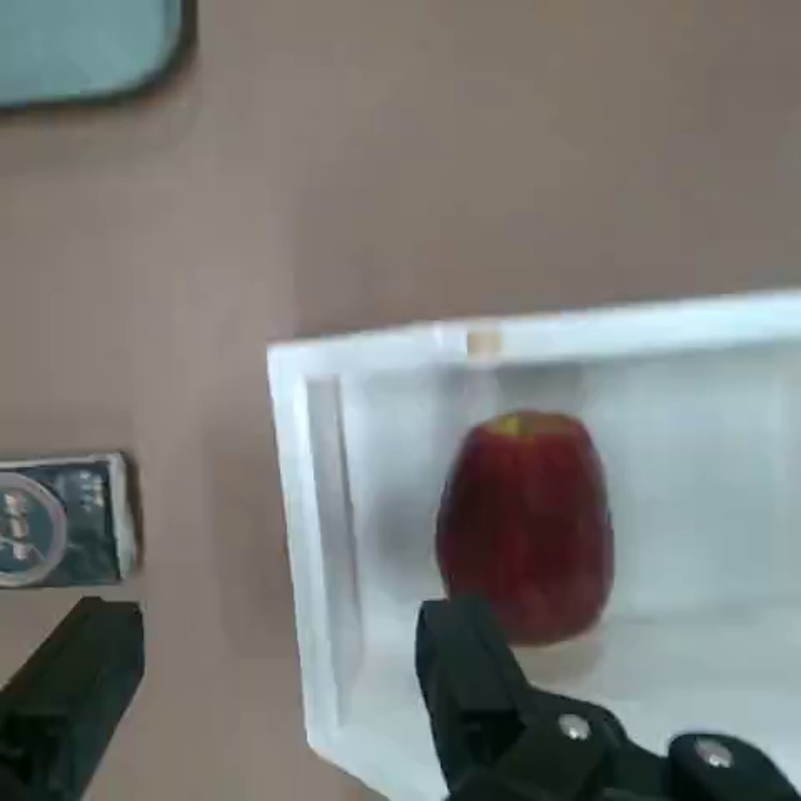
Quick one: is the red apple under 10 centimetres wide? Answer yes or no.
Yes.
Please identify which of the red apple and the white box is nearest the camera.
The red apple is nearer.
